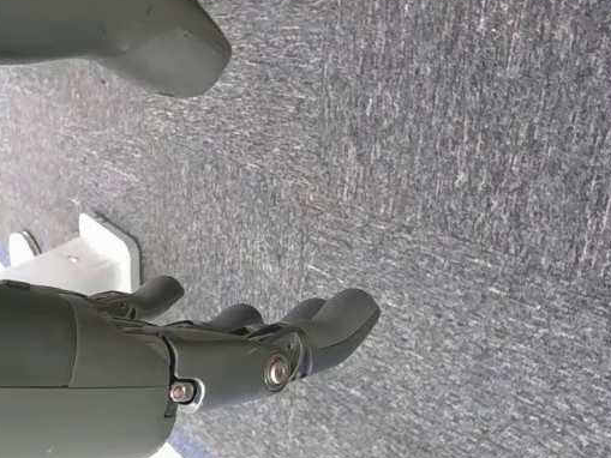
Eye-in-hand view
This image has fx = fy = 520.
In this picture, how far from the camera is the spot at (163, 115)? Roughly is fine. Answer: 1017 mm
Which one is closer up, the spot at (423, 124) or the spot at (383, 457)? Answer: The spot at (423, 124)
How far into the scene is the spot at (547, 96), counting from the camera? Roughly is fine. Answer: 543 mm
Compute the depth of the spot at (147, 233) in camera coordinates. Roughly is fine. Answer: 1178 mm
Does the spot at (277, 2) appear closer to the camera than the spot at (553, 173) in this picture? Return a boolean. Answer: False
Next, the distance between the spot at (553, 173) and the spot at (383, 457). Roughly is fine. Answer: 497 mm
